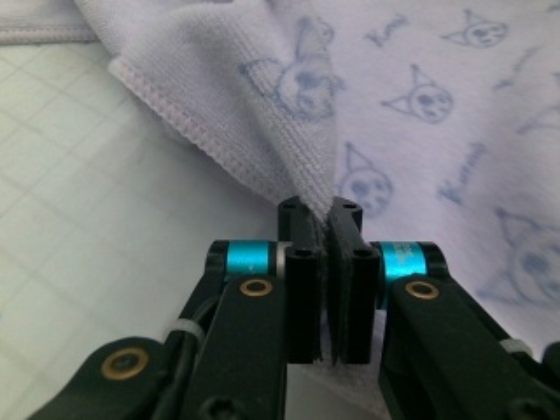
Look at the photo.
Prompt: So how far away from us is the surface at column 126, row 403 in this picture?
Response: 4.9 centimeters.

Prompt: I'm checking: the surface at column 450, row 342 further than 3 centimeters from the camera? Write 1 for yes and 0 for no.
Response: 1

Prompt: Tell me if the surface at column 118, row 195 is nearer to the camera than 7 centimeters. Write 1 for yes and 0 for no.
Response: 0

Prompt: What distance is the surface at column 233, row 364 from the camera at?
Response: 5.4 centimeters.

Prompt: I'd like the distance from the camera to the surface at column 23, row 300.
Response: 11.4 centimeters.

